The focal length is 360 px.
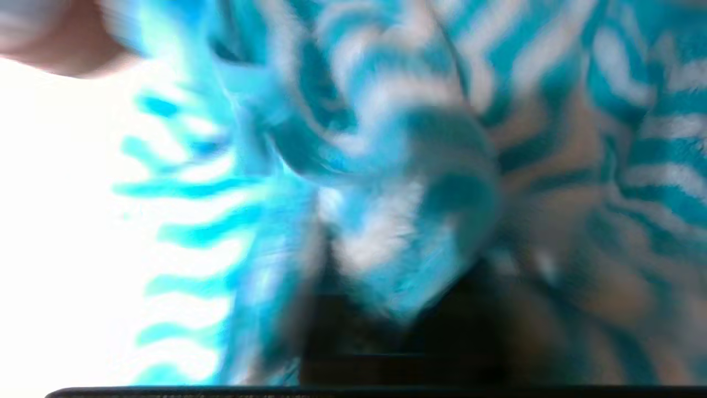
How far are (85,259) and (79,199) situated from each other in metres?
0.034

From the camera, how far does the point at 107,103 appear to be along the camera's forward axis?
0.652 ft

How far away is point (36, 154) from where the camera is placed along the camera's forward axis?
0.677ft

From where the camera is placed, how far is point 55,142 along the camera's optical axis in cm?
20.5

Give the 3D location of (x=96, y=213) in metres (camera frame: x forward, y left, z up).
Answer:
(0.196, 0.143, -0.007)

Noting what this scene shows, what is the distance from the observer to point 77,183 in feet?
0.659

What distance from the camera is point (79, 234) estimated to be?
0.199 m

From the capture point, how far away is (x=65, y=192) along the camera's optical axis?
0.663 feet

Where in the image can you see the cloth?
(386,166)

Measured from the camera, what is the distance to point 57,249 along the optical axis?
0.202 meters

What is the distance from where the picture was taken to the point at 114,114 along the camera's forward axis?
0.646ft

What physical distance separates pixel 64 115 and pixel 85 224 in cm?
6.5

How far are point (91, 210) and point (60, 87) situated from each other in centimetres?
7.6

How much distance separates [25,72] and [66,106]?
0.114ft

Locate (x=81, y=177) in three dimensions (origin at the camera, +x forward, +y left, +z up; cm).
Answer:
(20.0, 15.5, 1.4)
